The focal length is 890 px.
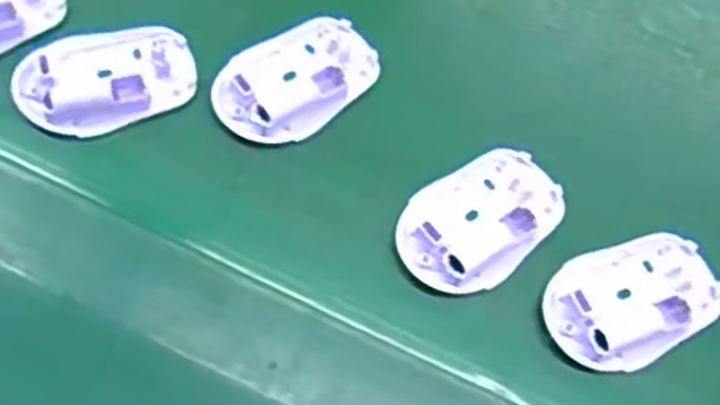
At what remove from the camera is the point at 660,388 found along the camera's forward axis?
45.8 centimetres

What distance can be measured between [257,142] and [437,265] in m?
0.118

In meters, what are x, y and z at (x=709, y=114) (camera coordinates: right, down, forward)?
(0.198, -0.049, 0.530)

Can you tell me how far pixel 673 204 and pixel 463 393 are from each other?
0.163 metres

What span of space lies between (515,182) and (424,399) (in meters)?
0.131

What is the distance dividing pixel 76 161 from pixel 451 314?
0.701ft

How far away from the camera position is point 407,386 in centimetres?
43.8

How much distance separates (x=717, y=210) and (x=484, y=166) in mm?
130

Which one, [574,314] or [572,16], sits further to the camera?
[572,16]

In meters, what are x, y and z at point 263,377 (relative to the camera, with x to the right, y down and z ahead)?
(-0.047, 0.085, 0.429)

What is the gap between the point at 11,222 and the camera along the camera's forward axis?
0.447m

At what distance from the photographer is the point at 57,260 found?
1.455ft

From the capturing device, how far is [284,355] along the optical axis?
0.435 m

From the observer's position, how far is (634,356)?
45.8 cm

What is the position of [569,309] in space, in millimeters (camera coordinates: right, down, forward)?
(106, 55, 461)

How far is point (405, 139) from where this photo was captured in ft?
1.633

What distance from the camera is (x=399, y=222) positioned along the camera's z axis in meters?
0.476

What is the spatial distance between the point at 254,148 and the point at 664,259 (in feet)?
0.741

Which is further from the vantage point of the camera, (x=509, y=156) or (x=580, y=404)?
(x=509, y=156)

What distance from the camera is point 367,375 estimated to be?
437 mm

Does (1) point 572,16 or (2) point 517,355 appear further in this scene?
(1) point 572,16
